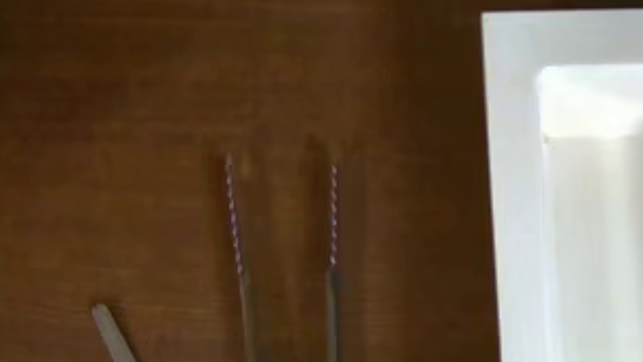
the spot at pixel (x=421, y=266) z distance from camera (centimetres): 27.0
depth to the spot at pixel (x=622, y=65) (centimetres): 22.5
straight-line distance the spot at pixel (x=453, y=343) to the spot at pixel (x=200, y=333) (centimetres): 9.8
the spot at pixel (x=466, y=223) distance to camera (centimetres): 27.1
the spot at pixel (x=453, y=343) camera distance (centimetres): 26.2
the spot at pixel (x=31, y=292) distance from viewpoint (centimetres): 29.0
